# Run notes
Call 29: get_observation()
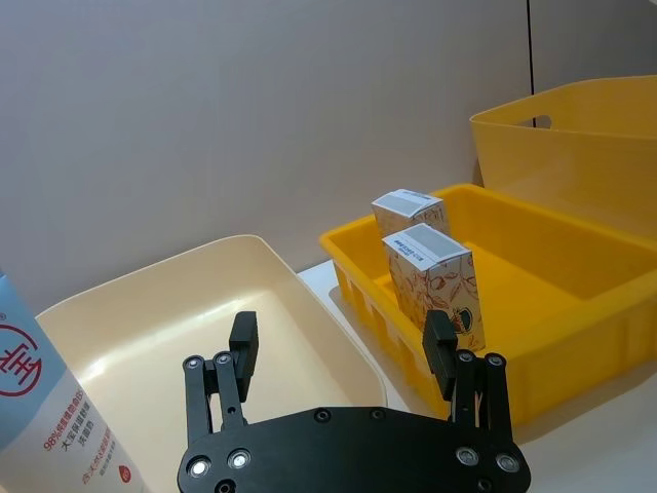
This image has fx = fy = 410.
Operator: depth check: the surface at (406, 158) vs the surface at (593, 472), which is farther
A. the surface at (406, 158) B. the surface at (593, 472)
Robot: A
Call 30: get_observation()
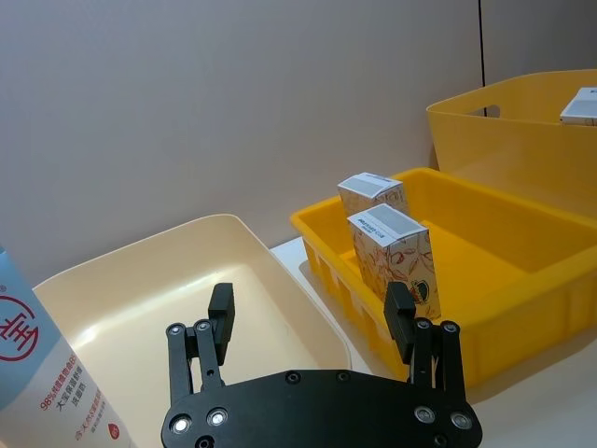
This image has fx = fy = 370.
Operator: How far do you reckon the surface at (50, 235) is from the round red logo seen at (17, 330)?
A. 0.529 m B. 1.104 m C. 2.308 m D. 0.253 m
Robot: D
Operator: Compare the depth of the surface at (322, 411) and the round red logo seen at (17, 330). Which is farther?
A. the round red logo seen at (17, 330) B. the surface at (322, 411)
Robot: A
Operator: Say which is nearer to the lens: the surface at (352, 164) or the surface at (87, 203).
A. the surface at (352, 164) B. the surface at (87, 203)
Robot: B
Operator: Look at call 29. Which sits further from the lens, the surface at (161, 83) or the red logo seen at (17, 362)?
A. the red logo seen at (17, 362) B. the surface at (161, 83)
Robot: B
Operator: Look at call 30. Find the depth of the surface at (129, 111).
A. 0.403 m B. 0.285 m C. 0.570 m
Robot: A
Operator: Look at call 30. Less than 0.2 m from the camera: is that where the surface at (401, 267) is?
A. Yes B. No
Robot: B
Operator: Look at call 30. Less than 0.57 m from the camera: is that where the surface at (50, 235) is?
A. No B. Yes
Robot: B
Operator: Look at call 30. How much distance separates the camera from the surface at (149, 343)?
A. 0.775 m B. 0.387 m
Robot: B
